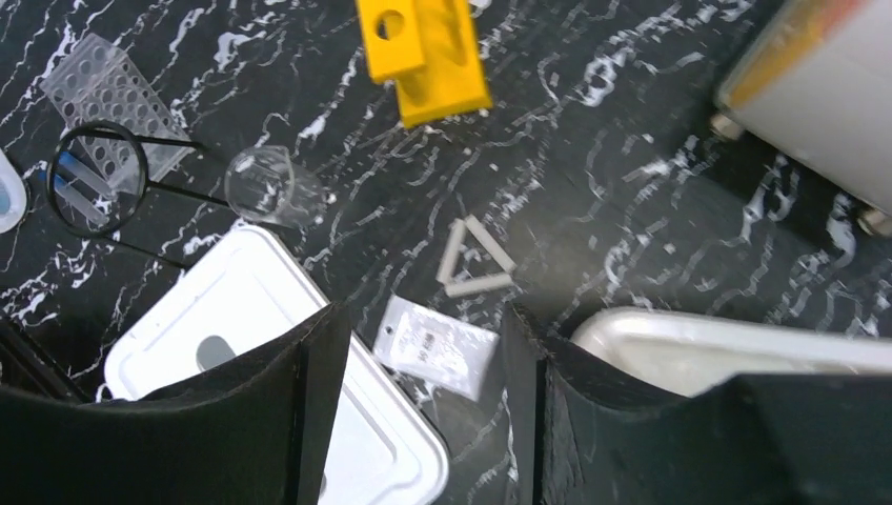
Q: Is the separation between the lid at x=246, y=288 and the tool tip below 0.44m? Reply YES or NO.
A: YES.
